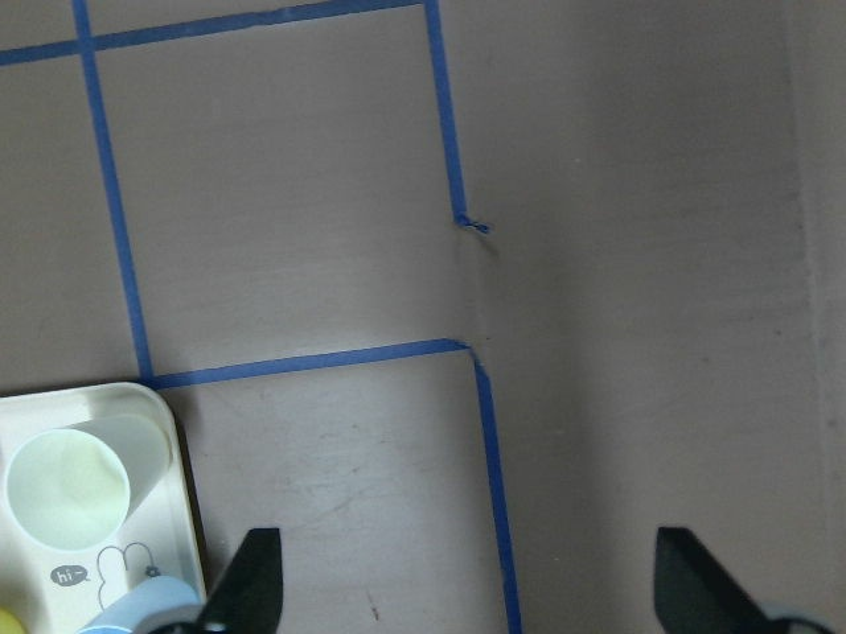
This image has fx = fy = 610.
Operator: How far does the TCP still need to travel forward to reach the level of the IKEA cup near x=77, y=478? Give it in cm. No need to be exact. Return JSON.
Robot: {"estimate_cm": 28}
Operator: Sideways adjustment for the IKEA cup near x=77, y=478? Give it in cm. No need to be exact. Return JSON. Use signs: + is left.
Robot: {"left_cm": 27}
